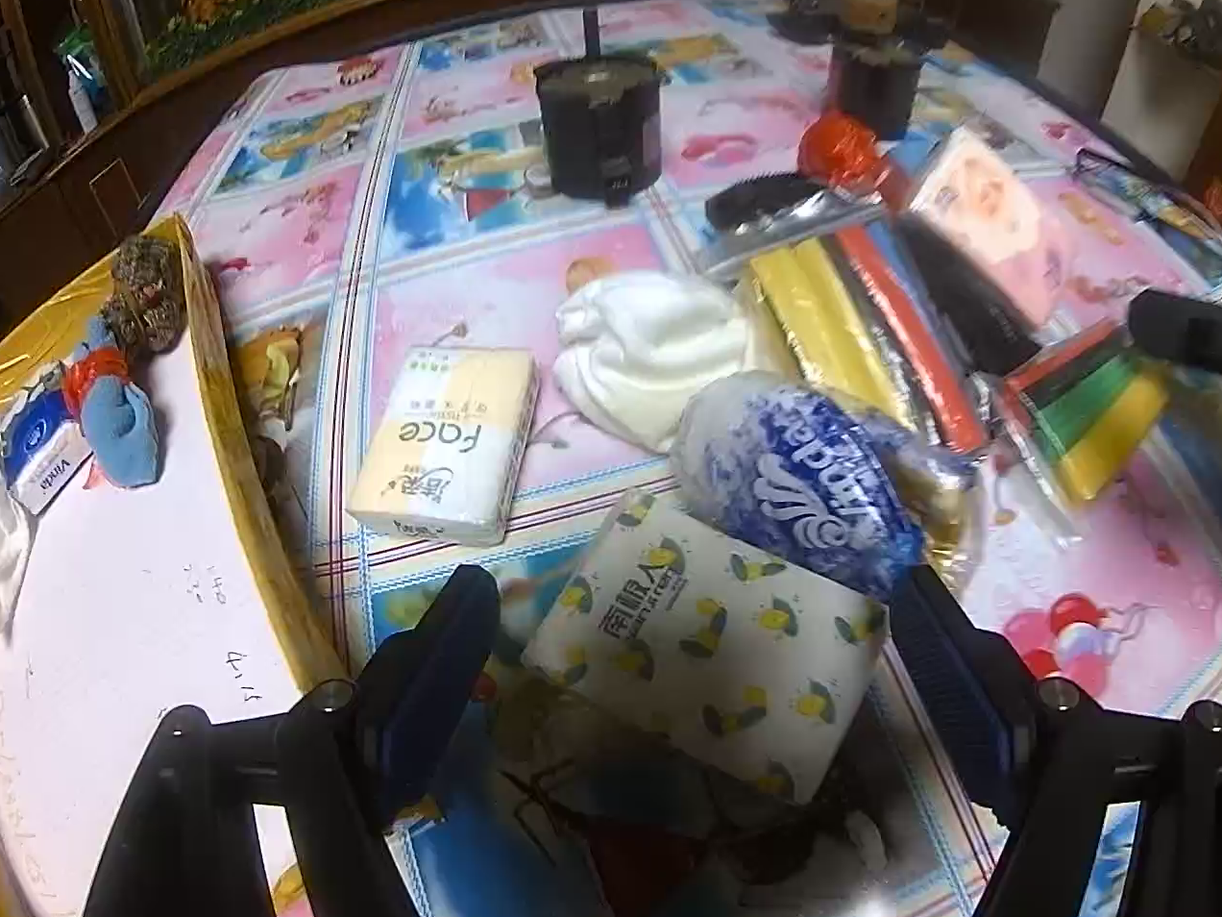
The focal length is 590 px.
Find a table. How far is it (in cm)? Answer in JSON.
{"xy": [1130, 590], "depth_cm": 15.5}
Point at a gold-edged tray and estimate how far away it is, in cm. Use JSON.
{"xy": [238, 457], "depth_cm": 14.3}
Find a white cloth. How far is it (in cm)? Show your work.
Location: (649, 359)
Edges: (578, 411), (711, 283)
Span in the image = sqrt((711 - 578)^2 + (411 - 283)^2) = 185 px
Actual span ≈ 5.8 cm
Distance from the camera = focal length * actual span / span in the image = 590 * 5.8 / 185 = 18.5 cm
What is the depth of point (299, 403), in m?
0.197
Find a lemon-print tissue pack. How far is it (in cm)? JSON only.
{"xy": [707, 643], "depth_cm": 12.5}
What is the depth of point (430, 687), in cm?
7.8
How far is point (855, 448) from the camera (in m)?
0.135
